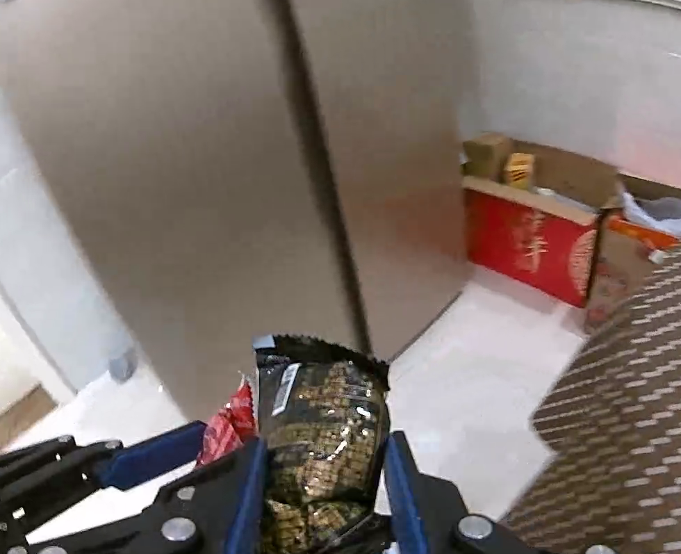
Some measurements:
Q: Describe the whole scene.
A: A black and blue gripper holds a black and gold packet, with a red crinkled wrapper just beside it. Behind them stands a tall beige-grey unit with two doors on a shiny white floor. On the right are open cardboard boxes, one with a red front, and a brown surface with a woven pattern.
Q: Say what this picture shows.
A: A gripper holds a shiny black and gold packet in front of a tall beige-grey double-door unit.
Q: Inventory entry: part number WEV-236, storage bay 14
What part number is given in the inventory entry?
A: The part number is WEV-236.
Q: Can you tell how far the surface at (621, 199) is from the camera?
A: 0.934 m.
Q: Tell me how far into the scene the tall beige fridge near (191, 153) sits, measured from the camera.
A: 0.605 m.
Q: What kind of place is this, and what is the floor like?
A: Indoor room with a shiny white floor
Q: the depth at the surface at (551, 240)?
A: 1.138 m.
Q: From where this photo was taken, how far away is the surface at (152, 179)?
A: 0.579 m.
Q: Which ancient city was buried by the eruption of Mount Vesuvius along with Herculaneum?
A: Pompeii was buried by the eruption in AD 79.
